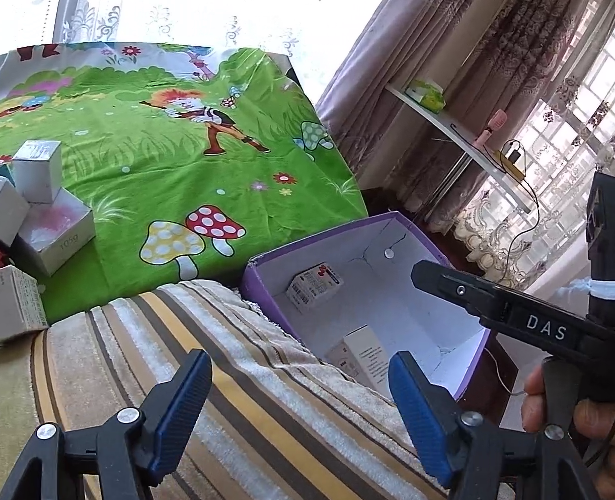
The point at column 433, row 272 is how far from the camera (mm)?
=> About 178 mm.
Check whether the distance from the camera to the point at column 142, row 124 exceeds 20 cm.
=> Yes.
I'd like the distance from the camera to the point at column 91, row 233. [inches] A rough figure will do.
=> About 9 in.
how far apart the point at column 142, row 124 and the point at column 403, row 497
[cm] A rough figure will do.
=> About 52 cm.
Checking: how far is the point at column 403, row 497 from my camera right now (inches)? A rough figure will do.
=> About 4 in.
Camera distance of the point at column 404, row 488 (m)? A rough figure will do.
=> About 0.11 m.
